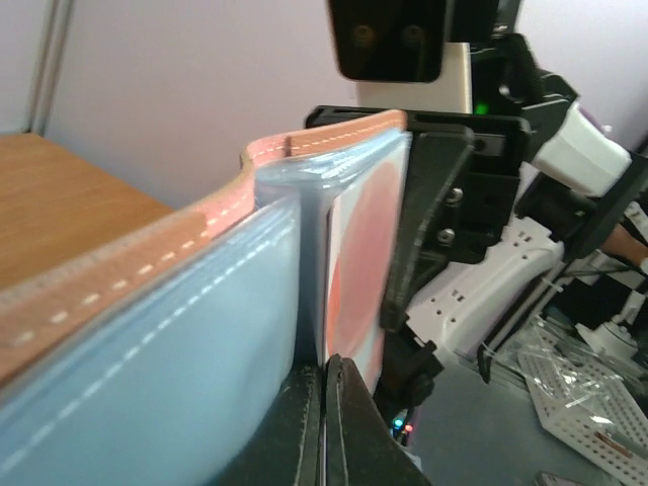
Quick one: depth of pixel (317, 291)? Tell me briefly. 3.6 inches.
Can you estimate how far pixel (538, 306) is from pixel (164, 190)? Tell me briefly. approx 29.7 inches
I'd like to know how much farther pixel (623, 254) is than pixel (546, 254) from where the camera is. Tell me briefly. Close to 8.1 inches.
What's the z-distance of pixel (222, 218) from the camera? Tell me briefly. Roughly 2.9 inches from the viewpoint.
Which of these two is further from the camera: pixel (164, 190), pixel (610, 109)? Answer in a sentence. The farther one is pixel (164, 190).
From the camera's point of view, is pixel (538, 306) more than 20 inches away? Yes
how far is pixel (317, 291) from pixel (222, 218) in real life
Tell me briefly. Looks like 1.1 inches.
